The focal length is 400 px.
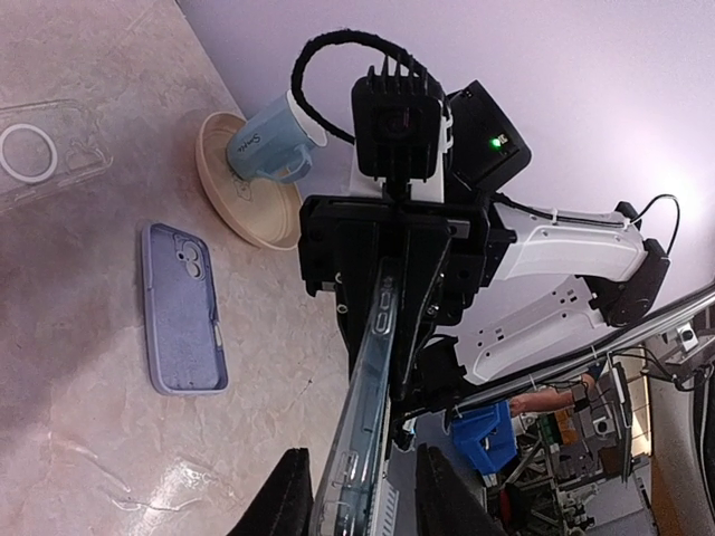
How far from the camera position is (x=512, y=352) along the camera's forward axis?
1.540ft

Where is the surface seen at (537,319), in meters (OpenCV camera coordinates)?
(0.219, 0.062, 0.448)

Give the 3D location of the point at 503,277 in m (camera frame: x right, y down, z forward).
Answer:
(0.128, 0.008, 0.335)

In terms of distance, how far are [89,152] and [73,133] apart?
0.94 inches

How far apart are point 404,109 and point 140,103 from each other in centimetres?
35.2

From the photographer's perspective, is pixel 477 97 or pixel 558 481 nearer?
pixel 477 97

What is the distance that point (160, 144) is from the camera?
0.37 metres

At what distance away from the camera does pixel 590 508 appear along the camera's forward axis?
2679 mm

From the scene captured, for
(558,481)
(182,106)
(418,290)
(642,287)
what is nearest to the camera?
(418,290)

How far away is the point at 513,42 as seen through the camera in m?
0.51

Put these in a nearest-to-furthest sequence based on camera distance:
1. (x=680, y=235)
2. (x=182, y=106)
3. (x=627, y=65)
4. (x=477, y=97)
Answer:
(x=477, y=97) < (x=182, y=106) < (x=627, y=65) < (x=680, y=235)

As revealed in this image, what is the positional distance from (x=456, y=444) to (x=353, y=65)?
769 mm

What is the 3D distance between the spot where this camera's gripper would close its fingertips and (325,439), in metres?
0.36

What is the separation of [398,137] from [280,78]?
542mm

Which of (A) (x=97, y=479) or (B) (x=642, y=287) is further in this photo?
(B) (x=642, y=287)

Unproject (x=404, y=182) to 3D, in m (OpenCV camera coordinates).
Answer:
(0.023, -0.044, 0.196)

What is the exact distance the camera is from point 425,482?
0.259 ft

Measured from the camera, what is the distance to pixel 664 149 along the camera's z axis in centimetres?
51.6

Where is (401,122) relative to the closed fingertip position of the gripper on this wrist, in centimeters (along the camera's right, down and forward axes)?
(1.6, -10.9, 5.5)

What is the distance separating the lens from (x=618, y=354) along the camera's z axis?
2.277ft

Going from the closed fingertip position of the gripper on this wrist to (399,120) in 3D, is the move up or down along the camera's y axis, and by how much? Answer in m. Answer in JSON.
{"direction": "up", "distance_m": 0.109}

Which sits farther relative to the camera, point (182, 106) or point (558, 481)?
point (558, 481)

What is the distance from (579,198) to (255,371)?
0.57m

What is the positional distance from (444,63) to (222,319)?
1.608ft

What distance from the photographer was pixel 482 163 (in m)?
0.25

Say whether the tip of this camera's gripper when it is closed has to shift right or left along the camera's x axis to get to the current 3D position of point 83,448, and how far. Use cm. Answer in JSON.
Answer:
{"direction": "left", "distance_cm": 17.1}

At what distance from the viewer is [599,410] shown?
2.450ft
